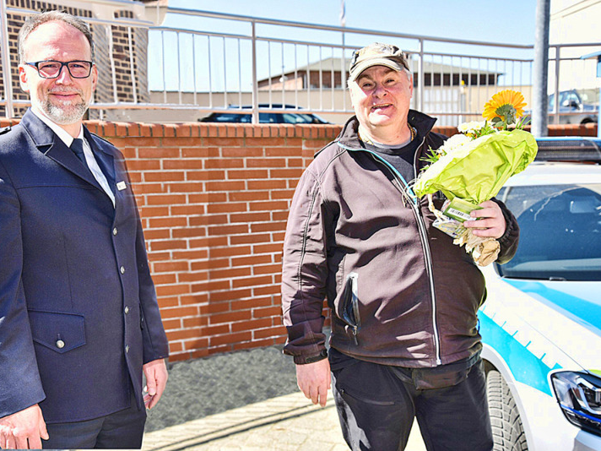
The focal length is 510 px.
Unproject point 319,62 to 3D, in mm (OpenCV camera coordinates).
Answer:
(187, -1607, 5042)

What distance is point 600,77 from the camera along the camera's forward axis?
5.91m

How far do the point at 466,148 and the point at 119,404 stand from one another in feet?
4.69

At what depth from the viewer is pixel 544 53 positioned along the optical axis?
4.94 meters

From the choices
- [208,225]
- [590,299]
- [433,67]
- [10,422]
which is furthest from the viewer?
[433,67]

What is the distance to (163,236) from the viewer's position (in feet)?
13.0

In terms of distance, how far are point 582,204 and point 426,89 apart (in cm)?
312

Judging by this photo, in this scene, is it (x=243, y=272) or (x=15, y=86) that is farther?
(x=15, y=86)

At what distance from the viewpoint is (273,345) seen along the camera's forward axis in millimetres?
4445

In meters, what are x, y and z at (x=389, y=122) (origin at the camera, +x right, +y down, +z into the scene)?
(0.33, -0.39, 1.91)

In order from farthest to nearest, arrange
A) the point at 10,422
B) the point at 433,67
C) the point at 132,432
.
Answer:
1. the point at 433,67
2. the point at 132,432
3. the point at 10,422

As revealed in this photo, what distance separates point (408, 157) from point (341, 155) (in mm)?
265

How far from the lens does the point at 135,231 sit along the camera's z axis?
1896 mm

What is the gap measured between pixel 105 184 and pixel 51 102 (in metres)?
0.31

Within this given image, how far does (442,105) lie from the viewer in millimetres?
5740

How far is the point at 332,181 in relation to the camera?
6.19 feet

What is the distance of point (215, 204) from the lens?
410 cm

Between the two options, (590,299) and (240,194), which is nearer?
(590,299)

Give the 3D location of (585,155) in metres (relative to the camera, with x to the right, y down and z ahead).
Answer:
(1.91, -0.47, 3.47)

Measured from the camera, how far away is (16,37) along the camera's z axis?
6.66 metres

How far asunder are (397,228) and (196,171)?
2.54 m

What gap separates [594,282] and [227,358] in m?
2.73

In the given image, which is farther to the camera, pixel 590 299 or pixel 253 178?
pixel 253 178
